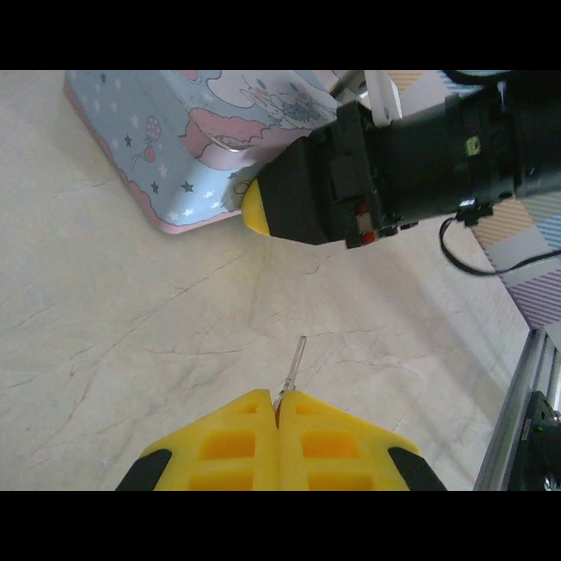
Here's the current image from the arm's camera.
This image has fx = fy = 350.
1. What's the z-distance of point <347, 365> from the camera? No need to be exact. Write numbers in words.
two hundred seventy millimetres
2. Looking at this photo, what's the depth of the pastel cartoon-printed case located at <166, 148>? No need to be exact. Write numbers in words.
one hundred seventy-one millimetres
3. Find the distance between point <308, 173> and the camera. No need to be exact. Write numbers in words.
one hundred seventy-seven millimetres
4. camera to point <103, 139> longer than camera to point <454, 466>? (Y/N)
N
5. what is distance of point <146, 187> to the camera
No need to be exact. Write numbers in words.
one hundred ninety-six millimetres
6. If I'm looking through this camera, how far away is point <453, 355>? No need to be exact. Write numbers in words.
three hundred eighty-one millimetres
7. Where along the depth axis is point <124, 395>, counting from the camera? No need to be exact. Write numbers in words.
one hundred sixty-five millimetres
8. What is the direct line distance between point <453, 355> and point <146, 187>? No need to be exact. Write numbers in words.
three hundred fifty-six millimetres
